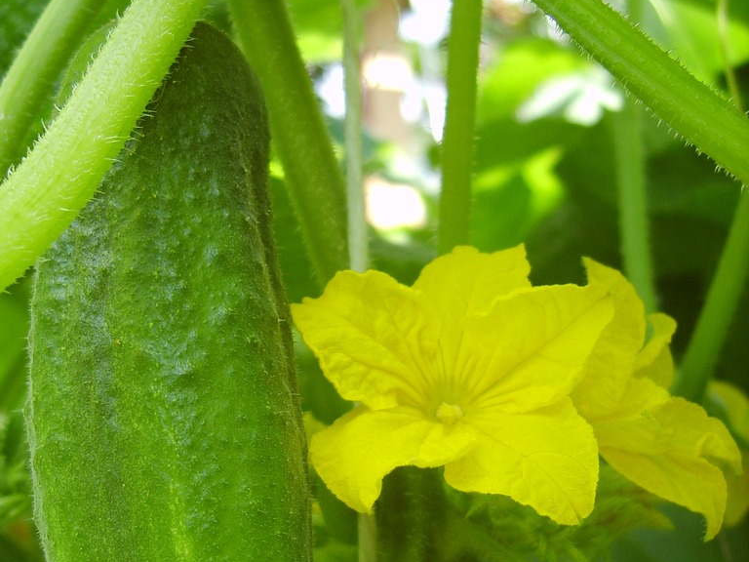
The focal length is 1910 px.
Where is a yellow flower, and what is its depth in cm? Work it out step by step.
Pixel: (458, 381)
Opposite edges: (301, 334), (588, 425)
Span in pixels = √((588 - 301)² + (425 - 334)²) = 301 px
Real span ≈ 5.1 cm
Distance = focal length · real span / span in pixels = 1910 · 5.1 / 301 = 32.4 cm
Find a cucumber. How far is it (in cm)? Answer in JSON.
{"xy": [177, 431], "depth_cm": 29.3}
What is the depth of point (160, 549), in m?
0.290
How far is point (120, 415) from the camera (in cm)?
29.6
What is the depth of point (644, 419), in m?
0.327
